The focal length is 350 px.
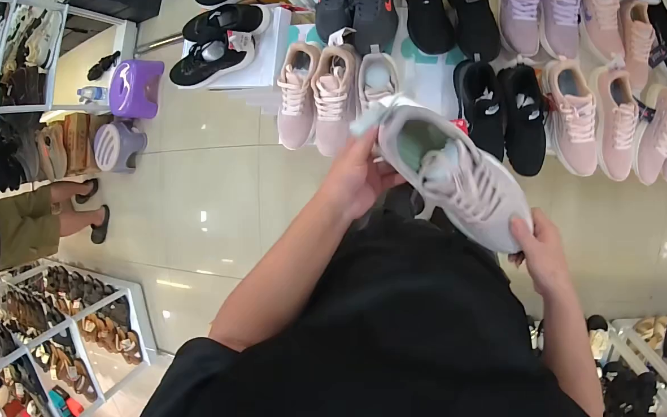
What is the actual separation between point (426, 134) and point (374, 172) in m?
0.083

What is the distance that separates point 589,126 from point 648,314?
138.2cm

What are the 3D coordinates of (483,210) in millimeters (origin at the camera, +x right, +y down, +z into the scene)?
(162, 0, 351)

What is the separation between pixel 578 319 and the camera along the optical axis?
0.321 m

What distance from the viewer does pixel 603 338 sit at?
101.7 centimetres

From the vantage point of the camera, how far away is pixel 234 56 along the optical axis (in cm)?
78.3

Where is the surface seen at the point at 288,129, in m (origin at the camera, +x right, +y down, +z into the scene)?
(-0.107, -0.182, 0.783)

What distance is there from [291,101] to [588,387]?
744 millimetres

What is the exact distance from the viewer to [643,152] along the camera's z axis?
0.570m

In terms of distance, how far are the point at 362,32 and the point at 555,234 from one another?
61.7 cm

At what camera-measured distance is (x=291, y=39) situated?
77.6cm

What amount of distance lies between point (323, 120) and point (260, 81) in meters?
0.248

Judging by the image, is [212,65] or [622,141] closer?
[622,141]

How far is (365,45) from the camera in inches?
28.89

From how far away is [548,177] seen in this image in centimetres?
117.7

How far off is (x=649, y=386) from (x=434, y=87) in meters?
1.126

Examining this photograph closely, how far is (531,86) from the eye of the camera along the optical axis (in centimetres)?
59.5

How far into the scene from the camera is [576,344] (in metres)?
0.314

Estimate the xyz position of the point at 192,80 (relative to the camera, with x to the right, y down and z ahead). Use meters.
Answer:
(-0.404, -0.355, 0.862)

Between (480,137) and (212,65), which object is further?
(212,65)
